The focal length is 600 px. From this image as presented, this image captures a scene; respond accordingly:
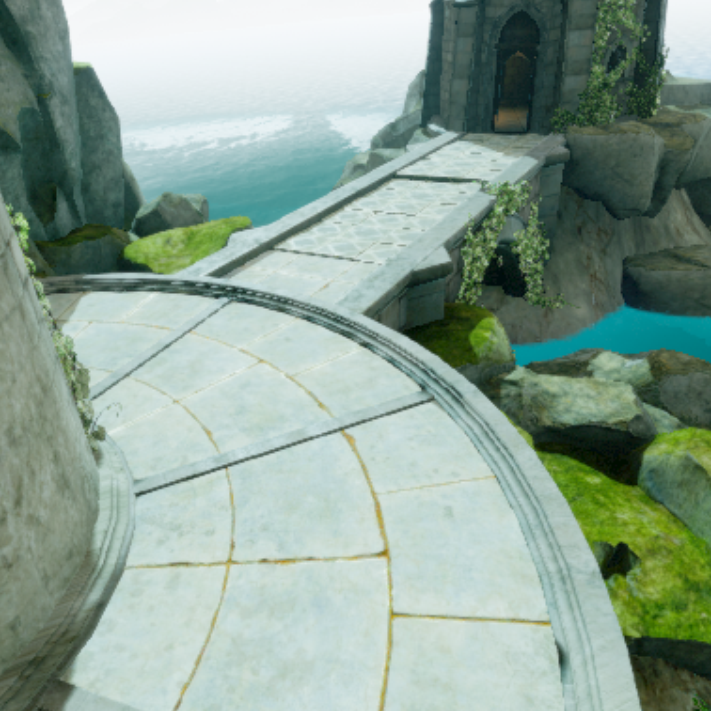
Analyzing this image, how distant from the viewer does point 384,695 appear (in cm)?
419

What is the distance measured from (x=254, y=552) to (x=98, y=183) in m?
13.1

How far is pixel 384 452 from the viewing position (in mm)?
6652

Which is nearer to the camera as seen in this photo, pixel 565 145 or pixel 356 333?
pixel 356 333

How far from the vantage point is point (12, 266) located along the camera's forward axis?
459 centimetres

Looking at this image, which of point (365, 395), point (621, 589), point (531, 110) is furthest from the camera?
point (531, 110)

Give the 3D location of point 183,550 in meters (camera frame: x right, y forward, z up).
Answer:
(-1.64, 5.46, -1.85)

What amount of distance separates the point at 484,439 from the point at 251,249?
7.43 meters

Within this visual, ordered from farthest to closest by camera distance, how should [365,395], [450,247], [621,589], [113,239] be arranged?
[113,239]
[450,247]
[621,589]
[365,395]

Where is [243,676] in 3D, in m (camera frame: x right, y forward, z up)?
(-0.85, 4.33, -2.43)

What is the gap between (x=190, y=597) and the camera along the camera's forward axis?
4976mm

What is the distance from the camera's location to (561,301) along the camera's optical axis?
64.1 ft

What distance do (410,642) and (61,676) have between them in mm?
2724

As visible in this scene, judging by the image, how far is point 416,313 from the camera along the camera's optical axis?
37.8 ft

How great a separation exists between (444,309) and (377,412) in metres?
5.48

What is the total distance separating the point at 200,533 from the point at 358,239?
874cm

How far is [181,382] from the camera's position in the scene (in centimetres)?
815

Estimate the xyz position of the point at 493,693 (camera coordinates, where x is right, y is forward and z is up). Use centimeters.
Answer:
(97, 420, -242)

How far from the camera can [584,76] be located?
2010 cm

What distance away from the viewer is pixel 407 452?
6.64 metres

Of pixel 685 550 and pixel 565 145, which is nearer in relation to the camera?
pixel 685 550

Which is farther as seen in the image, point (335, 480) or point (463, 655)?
point (335, 480)

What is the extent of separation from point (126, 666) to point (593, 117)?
2090 centimetres
